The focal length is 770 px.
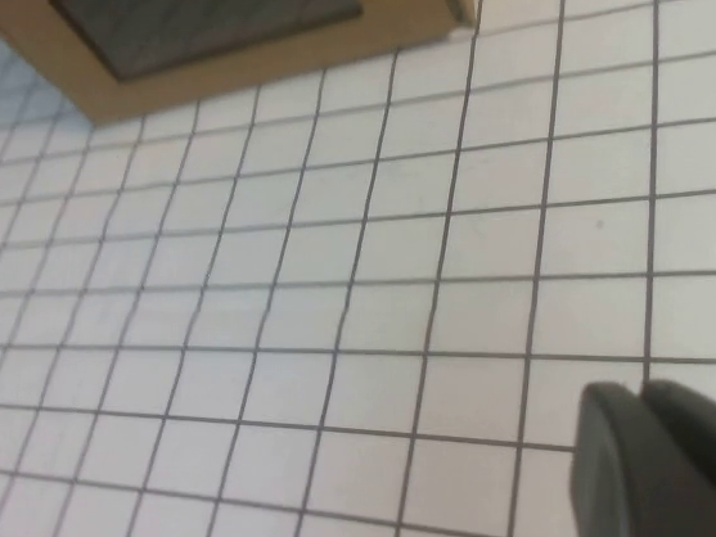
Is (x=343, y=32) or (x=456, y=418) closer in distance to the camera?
(x=456, y=418)

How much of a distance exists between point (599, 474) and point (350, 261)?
0.313m

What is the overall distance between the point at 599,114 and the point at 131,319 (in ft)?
0.938

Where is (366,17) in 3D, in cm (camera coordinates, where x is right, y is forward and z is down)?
(0.5, 45.0, -14.4)

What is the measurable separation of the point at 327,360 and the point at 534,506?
12.5cm

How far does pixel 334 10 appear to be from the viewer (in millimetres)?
450

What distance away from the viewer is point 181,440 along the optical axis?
40.5cm

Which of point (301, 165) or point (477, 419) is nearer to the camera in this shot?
point (477, 419)

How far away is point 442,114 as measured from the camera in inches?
17.03

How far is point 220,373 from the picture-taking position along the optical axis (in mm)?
415

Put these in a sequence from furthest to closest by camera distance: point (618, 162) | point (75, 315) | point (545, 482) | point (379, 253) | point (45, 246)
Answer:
point (45, 246) → point (75, 315) → point (379, 253) → point (618, 162) → point (545, 482)

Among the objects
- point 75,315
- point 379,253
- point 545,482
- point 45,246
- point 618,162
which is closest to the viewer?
point 545,482

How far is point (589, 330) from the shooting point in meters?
0.338

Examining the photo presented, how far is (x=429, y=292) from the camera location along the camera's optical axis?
38.2cm

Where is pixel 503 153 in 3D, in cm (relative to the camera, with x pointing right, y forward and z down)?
(7.4, 40.2, -5.9)

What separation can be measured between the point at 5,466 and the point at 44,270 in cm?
13.7

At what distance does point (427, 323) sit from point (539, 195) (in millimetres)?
82

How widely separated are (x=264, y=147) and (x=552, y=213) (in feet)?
0.639

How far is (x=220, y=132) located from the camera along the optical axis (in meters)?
0.511

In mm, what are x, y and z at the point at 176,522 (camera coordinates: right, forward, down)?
(-90, 384, 127)

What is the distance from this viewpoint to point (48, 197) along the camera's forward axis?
1.847ft

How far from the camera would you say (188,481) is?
1.285ft

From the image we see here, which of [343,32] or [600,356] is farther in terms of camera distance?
[343,32]
